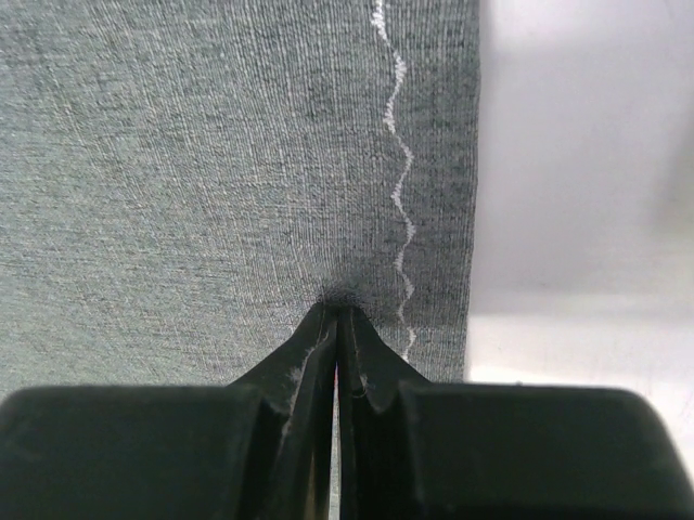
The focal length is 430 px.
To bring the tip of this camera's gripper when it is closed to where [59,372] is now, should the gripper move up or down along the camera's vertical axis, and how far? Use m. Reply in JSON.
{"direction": "down", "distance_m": 0.042}

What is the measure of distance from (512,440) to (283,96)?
101mm

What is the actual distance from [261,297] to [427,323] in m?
0.062

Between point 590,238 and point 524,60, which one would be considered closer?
point 524,60

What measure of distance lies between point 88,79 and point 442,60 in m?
0.098

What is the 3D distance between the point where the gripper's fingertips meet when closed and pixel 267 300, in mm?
29

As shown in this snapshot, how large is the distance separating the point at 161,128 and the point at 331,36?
0.194 feet

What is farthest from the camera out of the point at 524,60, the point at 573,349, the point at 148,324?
the point at 148,324

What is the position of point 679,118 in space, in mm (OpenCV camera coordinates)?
(74, -31, 93)

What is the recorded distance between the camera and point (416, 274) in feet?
0.452

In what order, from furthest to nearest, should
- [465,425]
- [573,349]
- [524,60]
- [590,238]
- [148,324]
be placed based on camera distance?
1. [148,324]
2. [573,349]
3. [590,238]
4. [524,60]
5. [465,425]

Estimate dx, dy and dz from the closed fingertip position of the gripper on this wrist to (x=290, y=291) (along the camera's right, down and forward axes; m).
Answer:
(-0.017, -0.006, 0.005)

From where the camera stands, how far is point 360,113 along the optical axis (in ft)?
0.360

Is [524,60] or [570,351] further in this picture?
[570,351]

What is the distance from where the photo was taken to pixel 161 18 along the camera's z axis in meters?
0.102

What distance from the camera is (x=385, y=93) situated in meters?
0.106

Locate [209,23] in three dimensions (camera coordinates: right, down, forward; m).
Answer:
(-0.032, -0.056, 0.101)

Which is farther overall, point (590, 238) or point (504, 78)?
point (590, 238)

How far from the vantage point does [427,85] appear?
10.2cm

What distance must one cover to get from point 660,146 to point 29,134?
7.04 inches

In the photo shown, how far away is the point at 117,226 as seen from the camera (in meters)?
0.154

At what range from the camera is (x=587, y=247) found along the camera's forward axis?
118mm

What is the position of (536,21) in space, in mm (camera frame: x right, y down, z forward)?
(40, -49, 87)

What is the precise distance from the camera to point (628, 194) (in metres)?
0.106

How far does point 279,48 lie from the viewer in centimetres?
10.2

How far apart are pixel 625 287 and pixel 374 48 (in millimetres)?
98

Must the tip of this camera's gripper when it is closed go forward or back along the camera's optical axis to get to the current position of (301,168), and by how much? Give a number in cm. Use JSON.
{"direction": "back", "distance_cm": 2.6}
